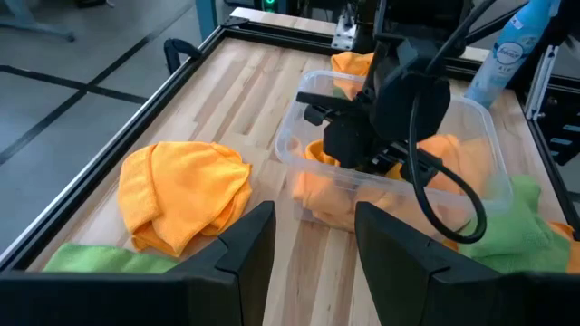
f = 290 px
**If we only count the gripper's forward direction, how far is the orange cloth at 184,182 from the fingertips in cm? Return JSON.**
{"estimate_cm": 29.0}

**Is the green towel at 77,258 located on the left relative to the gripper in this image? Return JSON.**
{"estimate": true}

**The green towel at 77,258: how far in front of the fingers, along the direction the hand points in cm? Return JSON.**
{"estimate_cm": 20.2}

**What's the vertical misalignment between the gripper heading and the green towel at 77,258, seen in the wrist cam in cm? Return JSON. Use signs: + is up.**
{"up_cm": -17.6}

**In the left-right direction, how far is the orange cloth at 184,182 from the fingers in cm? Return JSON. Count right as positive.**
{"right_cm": -16.6}

